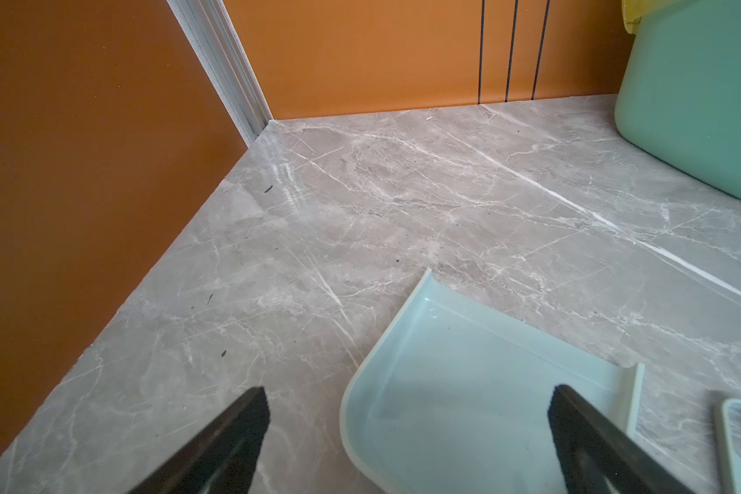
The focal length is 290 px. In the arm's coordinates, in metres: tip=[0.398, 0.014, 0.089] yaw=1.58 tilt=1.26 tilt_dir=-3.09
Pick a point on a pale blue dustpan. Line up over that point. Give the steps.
Pale blue dustpan: at (447, 432)
Where the gripper would land: (423, 461)
Gap right in the image ≈ 0.012 m
Gap up in the image ≈ 0.011 m
Image right, in the arm's axes = (cos(yaw), sin(yaw)) = (cos(1.58), sin(1.58)) = (-0.009, 1.000)
Image up, in the arm's axes = (-sin(yaw), cos(yaw)) = (-1.000, -0.009)
Move = gap right × image right + gap up × image up = 0.012 × (-0.009, 1.000) + 0.011 × (-1.000, -0.009) = (-0.011, 0.012) m
New position = tip + move = (0.398, 0.014) + (-0.011, 0.012) = (0.387, 0.026) m
Distance to move = √((-0.011)² + 0.012²) = 0.016 m
Lined up before the move (within 0.02 m)? 0.016 < 0.02, so yes
